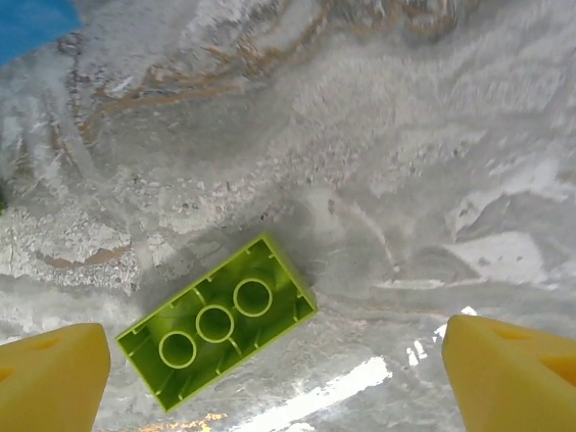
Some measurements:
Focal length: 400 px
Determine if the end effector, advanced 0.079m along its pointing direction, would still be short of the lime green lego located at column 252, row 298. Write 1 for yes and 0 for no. 0
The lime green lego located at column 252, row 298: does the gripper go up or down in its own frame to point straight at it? down
